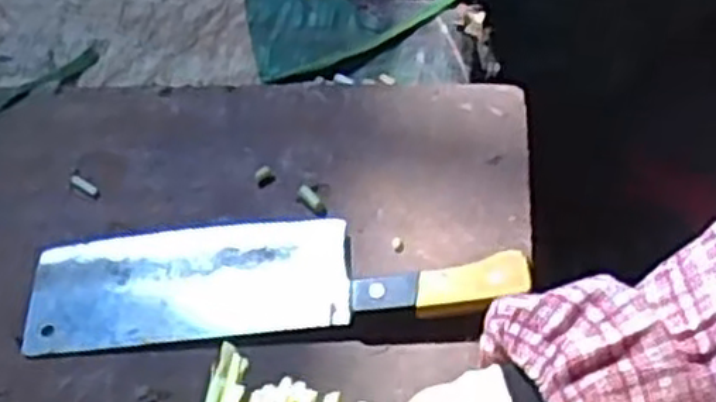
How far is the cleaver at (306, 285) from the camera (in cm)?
52.3
